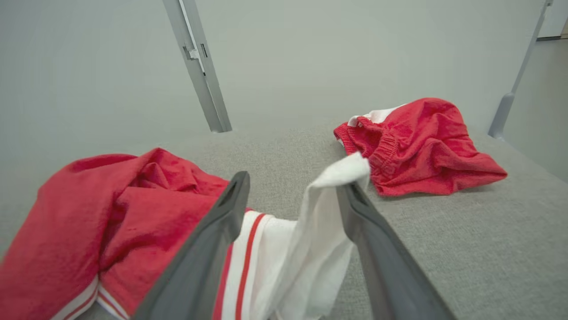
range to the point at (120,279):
15.4 cm
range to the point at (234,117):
70.9 cm
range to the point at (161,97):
67.4 cm
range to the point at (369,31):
57.7 cm
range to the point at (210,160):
33.1 cm
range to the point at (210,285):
6.5 cm
